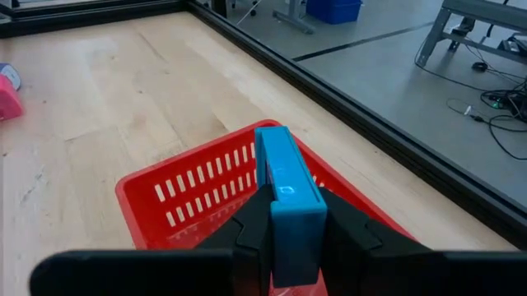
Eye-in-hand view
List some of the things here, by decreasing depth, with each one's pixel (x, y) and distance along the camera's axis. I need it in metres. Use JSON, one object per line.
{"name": "gray metal table", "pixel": [291, 16], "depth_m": 2.947}
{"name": "pink object", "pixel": [11, 107], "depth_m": 0.270}
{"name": "red plastic basket", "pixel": [178, 201], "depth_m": 0.176}

